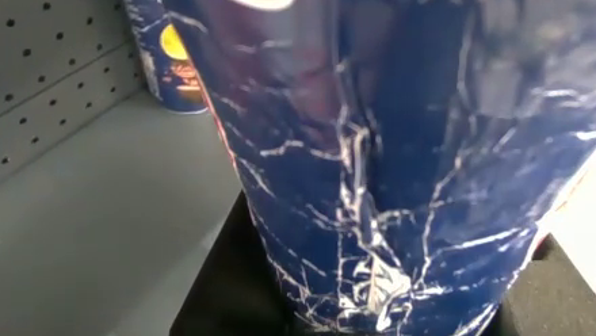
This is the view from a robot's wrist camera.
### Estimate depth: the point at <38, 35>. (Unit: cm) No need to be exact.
about 32 cm

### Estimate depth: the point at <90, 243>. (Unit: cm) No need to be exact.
about 34 cm

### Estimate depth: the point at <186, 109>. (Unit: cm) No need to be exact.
about 40 cm

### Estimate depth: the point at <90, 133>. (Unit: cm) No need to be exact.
about 40 cm

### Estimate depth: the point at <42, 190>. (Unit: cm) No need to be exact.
about 36 cm

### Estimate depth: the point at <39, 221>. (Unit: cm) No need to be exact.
about 35 cm

